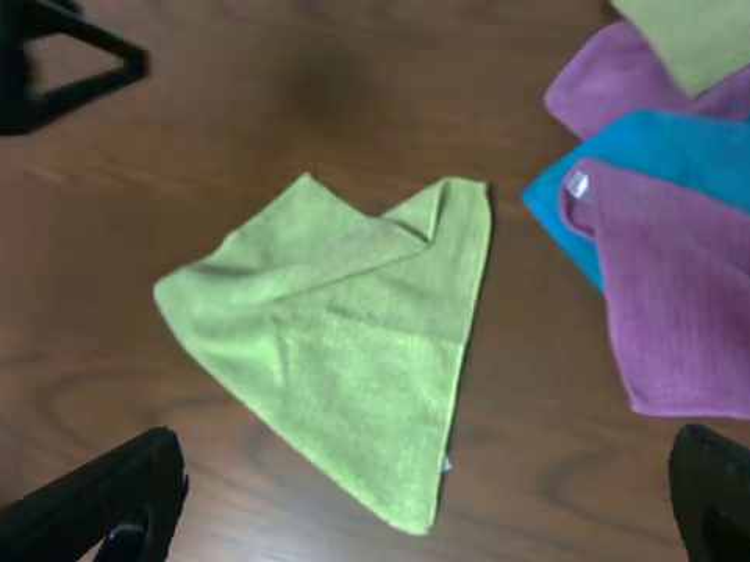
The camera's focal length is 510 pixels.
Query: Are the gripper fingertips closer than 0.9 metres to the small white tag @ 577,184? Answer yes or no.
Result: Yes
